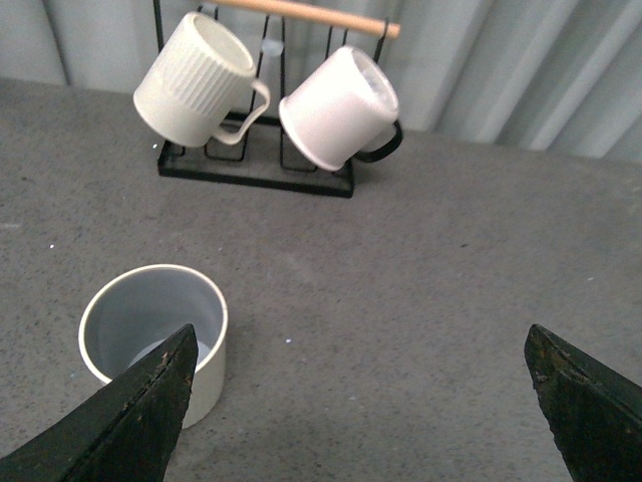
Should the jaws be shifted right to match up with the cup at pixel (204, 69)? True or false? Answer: False.
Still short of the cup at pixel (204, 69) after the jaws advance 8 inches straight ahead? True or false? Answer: True.
